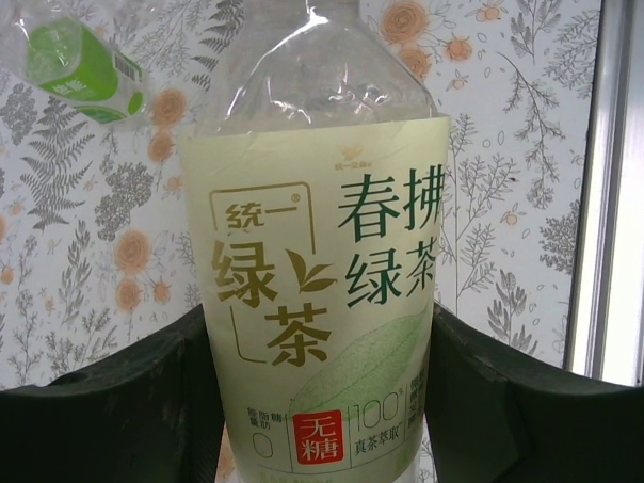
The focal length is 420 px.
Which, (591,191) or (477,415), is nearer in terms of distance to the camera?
(477,415)

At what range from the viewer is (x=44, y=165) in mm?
454

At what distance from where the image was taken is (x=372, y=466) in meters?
0.107

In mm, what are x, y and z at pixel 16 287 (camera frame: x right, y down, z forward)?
(-327, 49, 440)

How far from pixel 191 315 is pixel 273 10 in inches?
3.22

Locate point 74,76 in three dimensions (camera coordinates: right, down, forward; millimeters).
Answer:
(-200, -133, 335)

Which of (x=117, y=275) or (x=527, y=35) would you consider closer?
(x=527, y=35)

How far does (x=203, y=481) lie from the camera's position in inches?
4.24

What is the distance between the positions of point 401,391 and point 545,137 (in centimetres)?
28.2

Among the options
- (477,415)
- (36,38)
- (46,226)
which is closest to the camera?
(477,415)

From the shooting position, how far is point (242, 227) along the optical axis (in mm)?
84

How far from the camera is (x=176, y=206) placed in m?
0.397

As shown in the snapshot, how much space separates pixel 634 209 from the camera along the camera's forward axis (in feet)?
0.955

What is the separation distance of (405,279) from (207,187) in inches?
1.87

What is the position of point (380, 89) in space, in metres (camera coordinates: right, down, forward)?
(0.013, -0.034, 0.094)

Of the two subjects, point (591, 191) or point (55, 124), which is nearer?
point (591, 191)

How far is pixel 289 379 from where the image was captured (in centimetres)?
9.6

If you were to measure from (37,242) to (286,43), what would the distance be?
0.459 meters

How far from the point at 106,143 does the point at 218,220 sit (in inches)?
16.43

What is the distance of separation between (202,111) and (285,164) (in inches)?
14.20

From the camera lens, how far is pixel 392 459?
0.360 feet

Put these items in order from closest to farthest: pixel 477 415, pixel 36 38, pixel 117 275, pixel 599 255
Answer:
pixel 477 415 < pixel 599 255 < pixel 36 38 < pixel 117 275

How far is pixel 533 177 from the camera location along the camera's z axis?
313 millimetres
